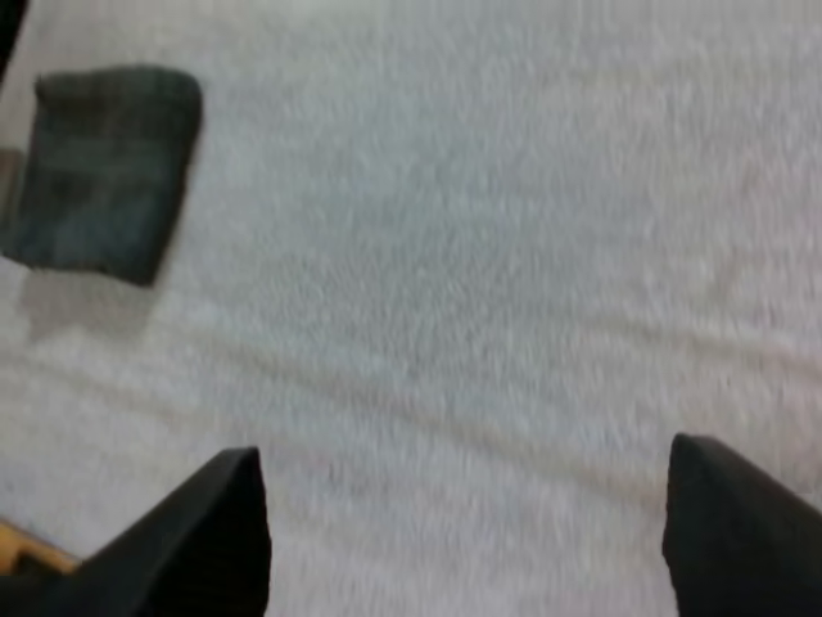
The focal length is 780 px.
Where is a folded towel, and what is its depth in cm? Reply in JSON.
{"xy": [109, 166], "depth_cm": 55.0}
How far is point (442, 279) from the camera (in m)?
0.441
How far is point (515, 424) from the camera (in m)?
0.398
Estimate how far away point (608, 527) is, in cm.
36.3
